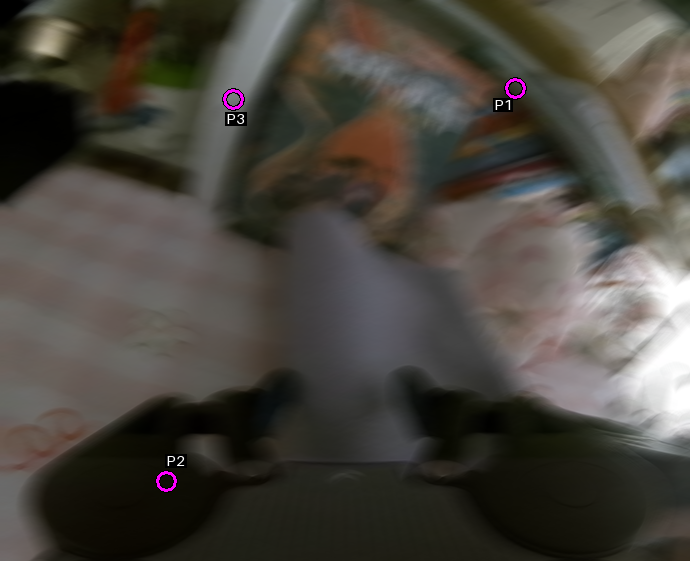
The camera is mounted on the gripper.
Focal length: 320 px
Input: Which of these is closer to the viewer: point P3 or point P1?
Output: point P3
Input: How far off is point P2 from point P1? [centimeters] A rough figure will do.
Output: 40
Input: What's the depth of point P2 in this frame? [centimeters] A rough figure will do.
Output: 5
